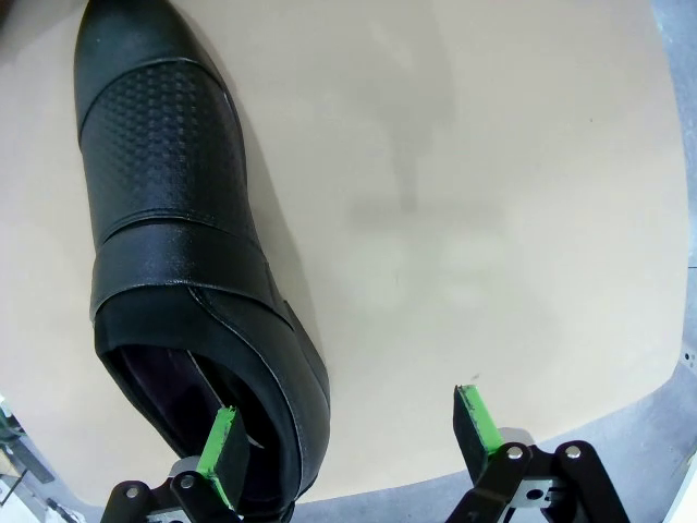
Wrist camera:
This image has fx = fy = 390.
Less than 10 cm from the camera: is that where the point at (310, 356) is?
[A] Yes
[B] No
[B]

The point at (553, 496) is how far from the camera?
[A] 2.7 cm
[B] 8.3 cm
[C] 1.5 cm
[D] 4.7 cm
[B]

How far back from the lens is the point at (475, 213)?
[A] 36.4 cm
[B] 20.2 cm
[B]

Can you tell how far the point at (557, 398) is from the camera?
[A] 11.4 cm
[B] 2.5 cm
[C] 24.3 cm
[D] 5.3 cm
[C]

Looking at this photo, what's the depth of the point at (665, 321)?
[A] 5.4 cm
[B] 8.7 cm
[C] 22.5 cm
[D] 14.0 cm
[C]

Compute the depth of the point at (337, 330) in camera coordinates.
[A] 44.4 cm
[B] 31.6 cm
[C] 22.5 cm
[C]

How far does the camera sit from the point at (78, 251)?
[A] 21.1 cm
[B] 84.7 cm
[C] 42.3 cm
[A]

